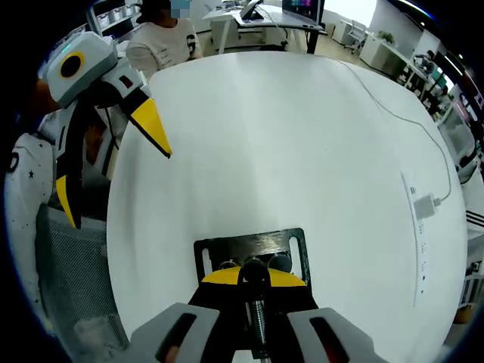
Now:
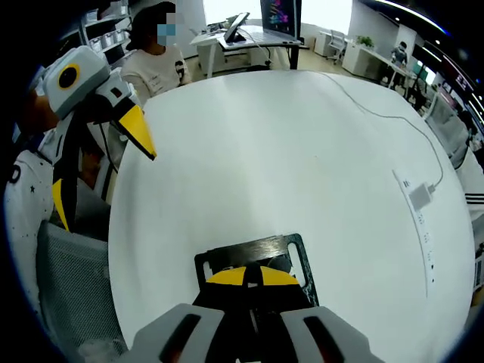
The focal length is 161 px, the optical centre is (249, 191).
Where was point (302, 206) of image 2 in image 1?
[307, 201]
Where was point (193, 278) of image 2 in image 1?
[191, 264]
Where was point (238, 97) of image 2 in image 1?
[251, 77]
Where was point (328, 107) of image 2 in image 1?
[344, 99]
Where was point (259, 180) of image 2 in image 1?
[266, 168]
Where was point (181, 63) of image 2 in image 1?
[192, 37]
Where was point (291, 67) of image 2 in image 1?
[308, 51]
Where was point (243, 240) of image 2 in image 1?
[245, 232]
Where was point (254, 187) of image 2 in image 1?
[261, 175]
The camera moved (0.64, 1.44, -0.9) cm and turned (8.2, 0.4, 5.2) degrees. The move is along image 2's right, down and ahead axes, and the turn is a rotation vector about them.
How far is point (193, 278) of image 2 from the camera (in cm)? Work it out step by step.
Same point in image 1: (191, 264)
Lens distortion: too large to triangulate
Depth ≈ 17.6 cm
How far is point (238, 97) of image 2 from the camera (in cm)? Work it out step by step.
Same point in image 1: (251, 77)
Lens distortion: too large to triangulate
Depth ≈ 34.4 cm
